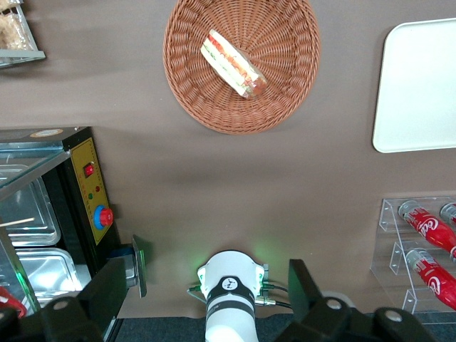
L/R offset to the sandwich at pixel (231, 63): Right: 2 centimeters.
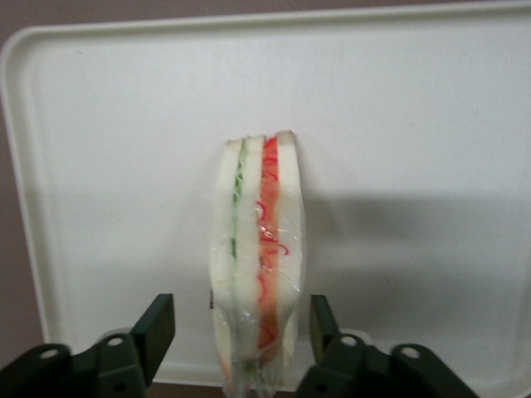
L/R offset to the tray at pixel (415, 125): Right: 11 centimeters.
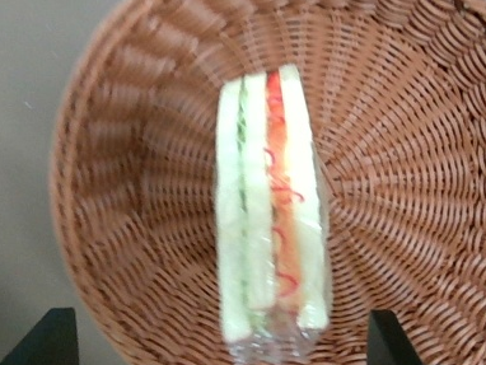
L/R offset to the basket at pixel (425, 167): Right: 11 centimeters.
